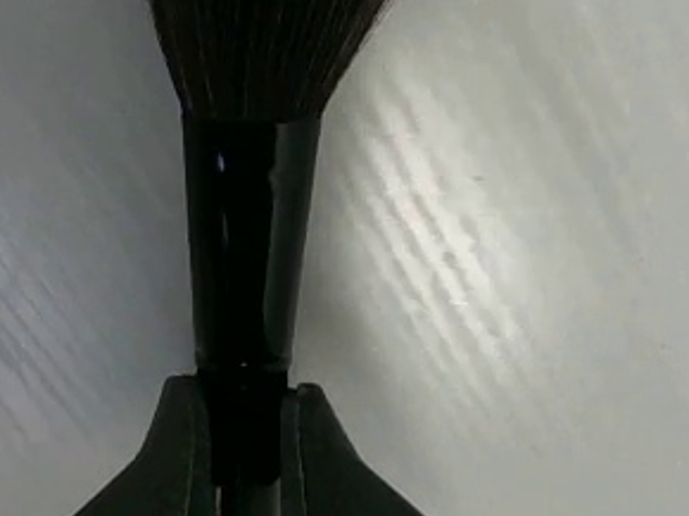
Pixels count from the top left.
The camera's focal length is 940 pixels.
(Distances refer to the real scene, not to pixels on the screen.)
(1) What distance separates point 573,488 from point 279,305? Answer in a sentence.
Solution: In the real scene, point 573,488 and point 279,305 are separated by 7.5 cm, point to point.
(2) Given point 514,179 and point 205,236, return the one farther from the camera. Answer in a sentence.
Solution: Comparing point 514,179 with point 205,236, the object at greater depth is point 514,179.
(3) Tell me the distance from the camera to point 490,179. Answer in a sentence.
Solution: The camera sees point 490,179 at a depth of 14.8 cm.
(4) How far is point 400,236 from me, looking through this camera? Answer in a sentence.
Solution: The estimated depth of point 400,236 from the camera is 15.0 cm.
(5) How much extra depth does point 573,488 have over point 279,305? Answer in a sentence.
Solution: Depth-wise, point 573,488 exceeds point 279,305 by 4.4 cm.
(6) What's the distance to point 172,172 from the camera position? Answer in a sentence.
Solution: Point 172,172 has a depth from the camera of 14.2 cm.
(7) Please determine how far apart point 172,172 and point 205,236 are. Tell me briefly.
Solution: Straight-line distance, point 172,172 to point 205,236: 2.1 cm.
